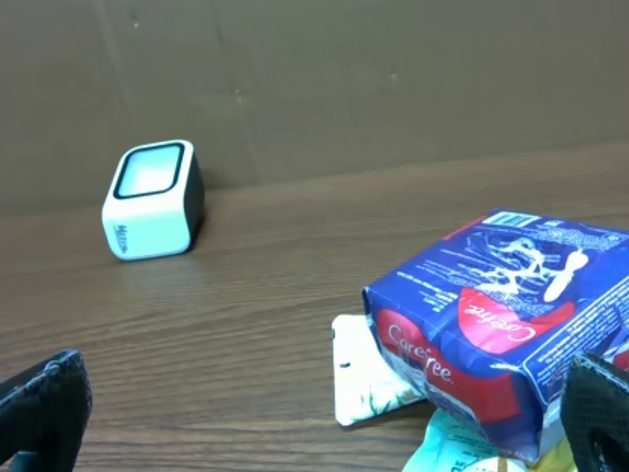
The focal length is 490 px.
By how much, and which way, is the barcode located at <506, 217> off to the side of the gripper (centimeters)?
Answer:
11.0 cm to the right or so.
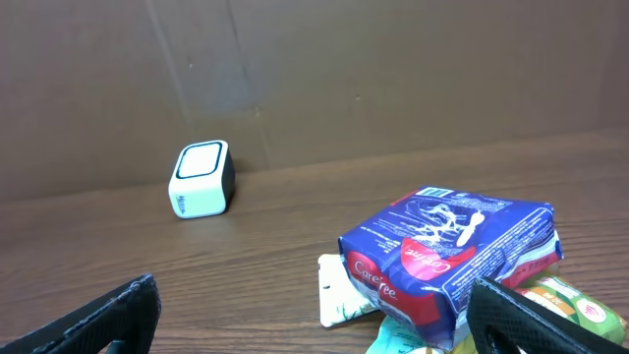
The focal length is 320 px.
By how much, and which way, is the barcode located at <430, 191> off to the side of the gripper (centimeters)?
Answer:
11.2 cm to the right or so.
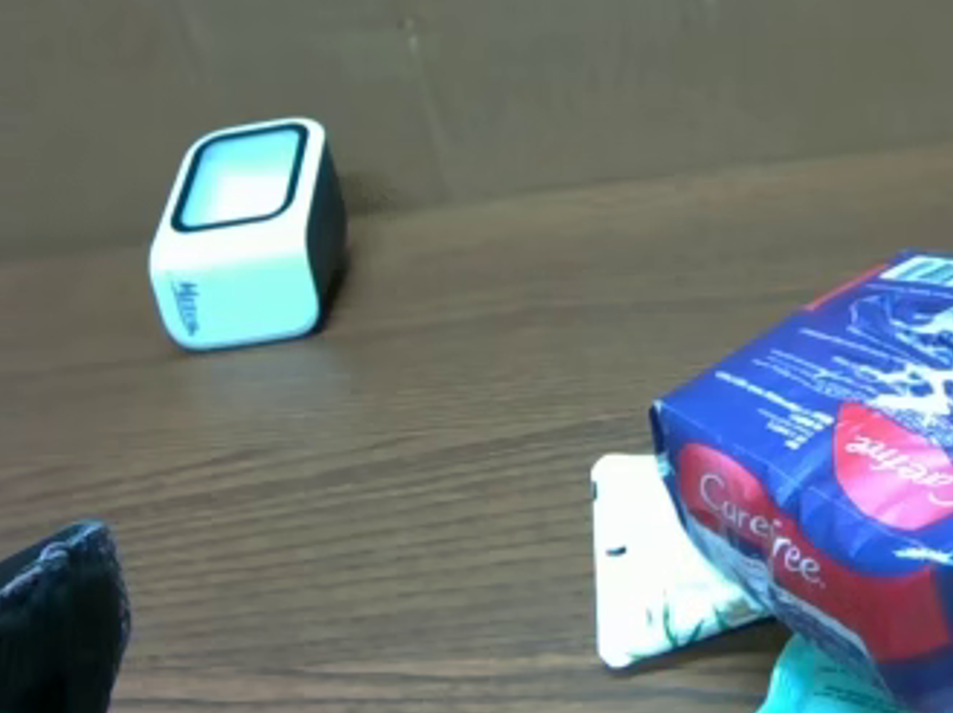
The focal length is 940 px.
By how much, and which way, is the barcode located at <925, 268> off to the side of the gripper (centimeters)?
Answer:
11.1 cm to the right or so.
